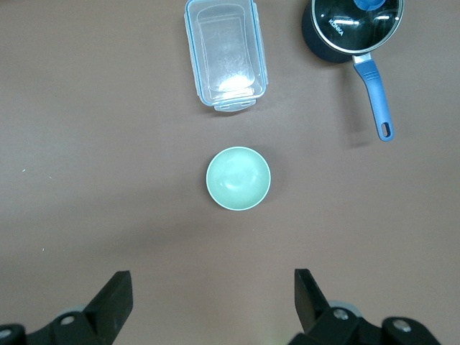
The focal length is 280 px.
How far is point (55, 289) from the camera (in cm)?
64.9
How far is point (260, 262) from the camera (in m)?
0.651
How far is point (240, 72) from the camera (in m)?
0.541
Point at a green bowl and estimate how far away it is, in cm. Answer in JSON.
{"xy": [238, 179], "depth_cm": 62.2}
